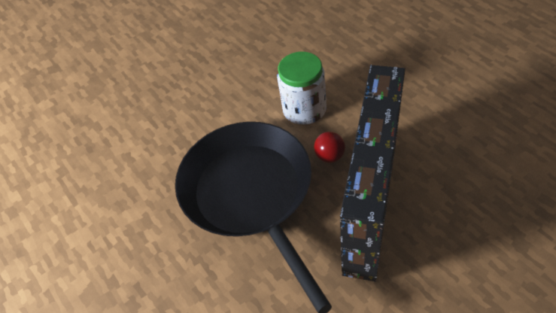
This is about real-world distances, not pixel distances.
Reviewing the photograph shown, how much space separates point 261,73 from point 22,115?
51.7cm

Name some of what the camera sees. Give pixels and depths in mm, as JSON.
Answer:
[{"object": "box", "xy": [370, 174], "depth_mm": 648}, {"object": "pan", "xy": [249, 188], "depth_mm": 891}, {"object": "ball", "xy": [329, 147], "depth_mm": 865}, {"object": "jar", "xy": [302, 87], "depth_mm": 885}]

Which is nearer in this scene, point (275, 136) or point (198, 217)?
point (198, 217)

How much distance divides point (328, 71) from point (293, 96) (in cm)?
17.9

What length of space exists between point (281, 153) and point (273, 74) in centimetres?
21.5

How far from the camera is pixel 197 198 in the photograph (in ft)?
2.927

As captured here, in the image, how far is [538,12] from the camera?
1.077 m

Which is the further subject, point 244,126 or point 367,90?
point 244,126

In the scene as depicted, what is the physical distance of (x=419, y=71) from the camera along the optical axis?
1015mm

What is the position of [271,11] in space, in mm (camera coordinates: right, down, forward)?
(-14, -345, 1183)

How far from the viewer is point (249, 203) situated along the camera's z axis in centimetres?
87.2

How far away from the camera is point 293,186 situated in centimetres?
88.2

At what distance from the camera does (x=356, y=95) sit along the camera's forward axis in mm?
996

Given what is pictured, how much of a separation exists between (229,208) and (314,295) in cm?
25.0

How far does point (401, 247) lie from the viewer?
792mm

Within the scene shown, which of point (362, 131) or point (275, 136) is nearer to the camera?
point (362, 131)

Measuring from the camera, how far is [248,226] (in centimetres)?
84.5

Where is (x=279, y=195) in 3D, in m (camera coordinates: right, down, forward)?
(0.003, 0.069, 0.875)
